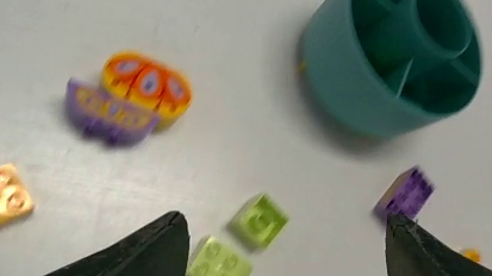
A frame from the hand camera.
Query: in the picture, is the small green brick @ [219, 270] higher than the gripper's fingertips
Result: no
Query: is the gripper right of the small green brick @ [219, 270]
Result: yes
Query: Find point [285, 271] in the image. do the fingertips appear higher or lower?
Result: higher
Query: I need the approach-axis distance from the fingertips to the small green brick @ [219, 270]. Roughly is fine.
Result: 0.08 metres
